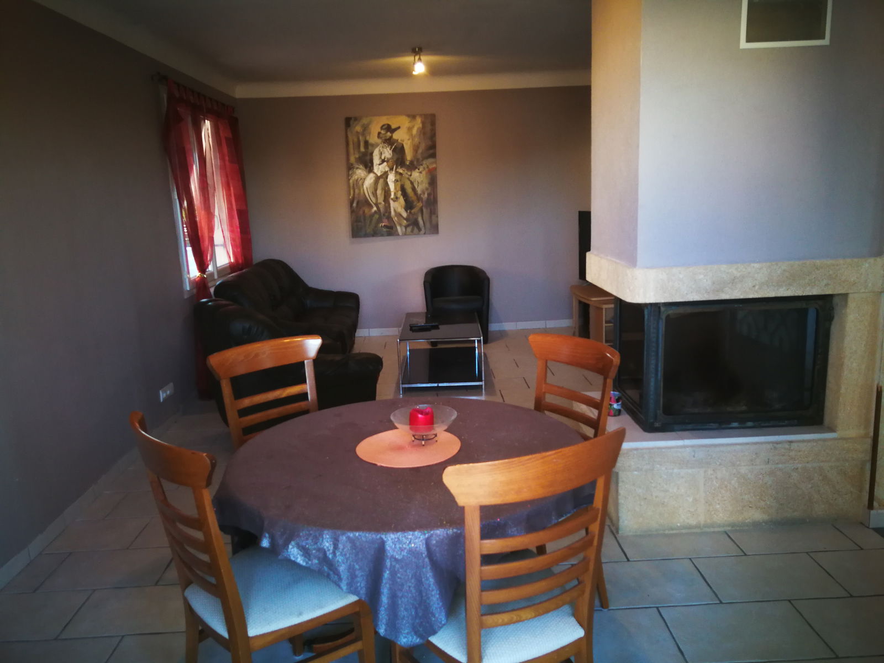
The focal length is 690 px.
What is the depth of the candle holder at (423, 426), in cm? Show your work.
Edge pixels: (390, 416), (456, 416)
Actual span ≈ 19.8 cm
Span in the image = 456 − 390 = 66 px
Depth = focal length × actual span ÷ span in the image = 690 × 19.8 ÷ 66 = 207.0 cm
